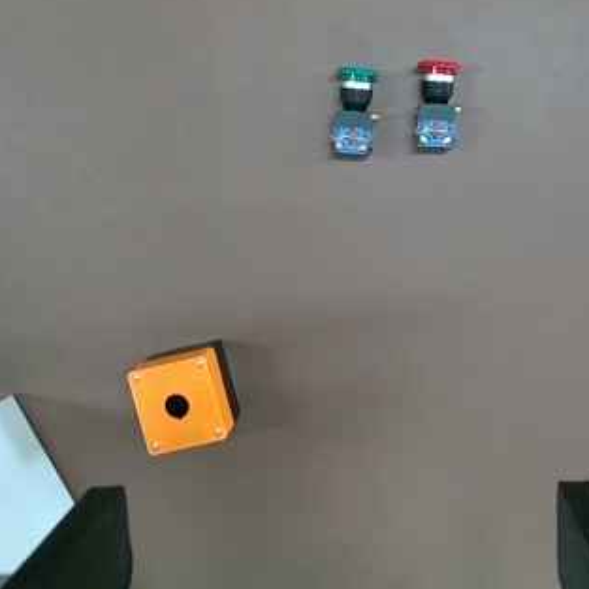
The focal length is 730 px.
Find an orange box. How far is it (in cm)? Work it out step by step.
Location: (185, 397)
Edge pixels: (172, 350), (197, 444)
Apparent span = √((197 − 172)² + (444 − 350)²) = 97 px
True span ≈ 8.7 cm
Depth = focal length × true span / apparent span = 730 × 8.7 / 97 = 65.5 cm
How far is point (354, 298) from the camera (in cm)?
69.3
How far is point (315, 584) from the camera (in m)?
0.722
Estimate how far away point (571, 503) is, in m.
0.141
